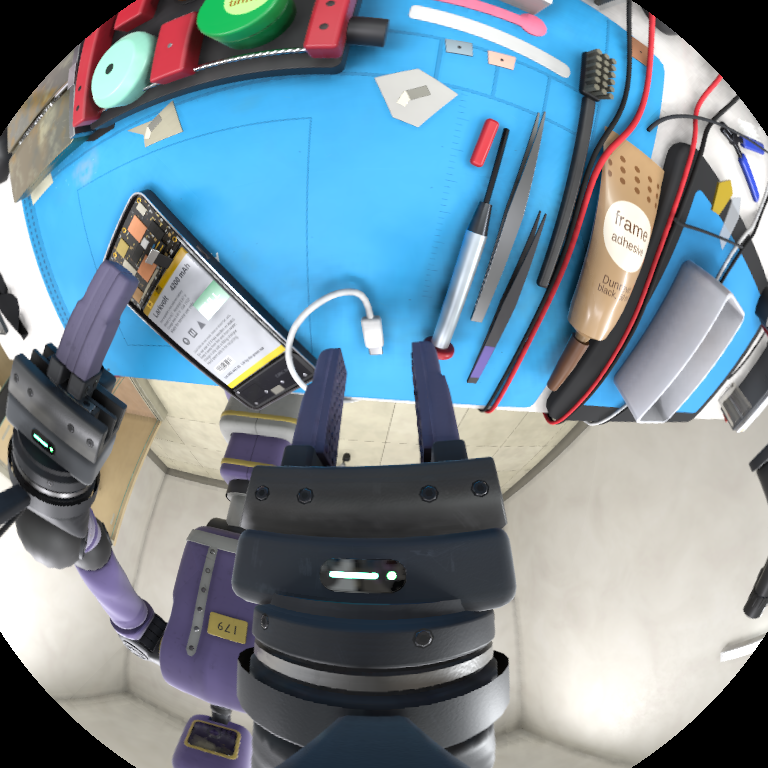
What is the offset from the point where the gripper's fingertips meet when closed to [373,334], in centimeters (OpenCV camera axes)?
(-0.3, -1.5, 2.1)

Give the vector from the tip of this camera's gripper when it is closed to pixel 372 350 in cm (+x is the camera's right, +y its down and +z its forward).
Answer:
(-0.4, -0.7, 3.2)

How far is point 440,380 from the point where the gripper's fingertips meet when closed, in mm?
38

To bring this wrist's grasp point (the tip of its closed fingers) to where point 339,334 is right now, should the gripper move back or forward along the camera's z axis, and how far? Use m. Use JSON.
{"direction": "forward", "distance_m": 0.028}

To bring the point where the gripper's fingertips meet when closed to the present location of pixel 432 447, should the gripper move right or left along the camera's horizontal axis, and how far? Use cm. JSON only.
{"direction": "right", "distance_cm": 1.8}

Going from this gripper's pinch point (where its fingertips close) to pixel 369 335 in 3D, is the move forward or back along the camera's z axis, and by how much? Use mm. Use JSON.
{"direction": "forward", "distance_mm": 22}

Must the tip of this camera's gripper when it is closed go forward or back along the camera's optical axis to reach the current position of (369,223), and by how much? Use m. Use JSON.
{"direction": "back", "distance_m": 0.018}

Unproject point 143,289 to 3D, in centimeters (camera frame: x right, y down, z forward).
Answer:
(-15.0, -5.9, 11.8)

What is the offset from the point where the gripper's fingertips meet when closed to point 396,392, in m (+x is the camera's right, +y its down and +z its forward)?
(0.012, 0.018, 0.064)

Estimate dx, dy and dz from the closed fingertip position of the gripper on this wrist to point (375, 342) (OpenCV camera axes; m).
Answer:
(-0.002, -0.011, 0.025)

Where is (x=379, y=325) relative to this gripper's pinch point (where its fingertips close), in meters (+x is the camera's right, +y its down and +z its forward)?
(0.000, -0.019, 0.017)

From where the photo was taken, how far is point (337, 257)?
0.12m

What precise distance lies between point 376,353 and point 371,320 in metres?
0.02

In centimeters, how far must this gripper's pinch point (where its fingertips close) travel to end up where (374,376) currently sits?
5.4

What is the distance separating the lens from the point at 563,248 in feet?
0.37

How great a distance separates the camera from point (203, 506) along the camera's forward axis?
207.0cm

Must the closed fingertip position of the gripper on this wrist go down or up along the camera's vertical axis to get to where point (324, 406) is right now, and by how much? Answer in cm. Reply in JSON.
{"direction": "down", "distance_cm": 2.1}

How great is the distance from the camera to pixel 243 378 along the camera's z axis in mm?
173
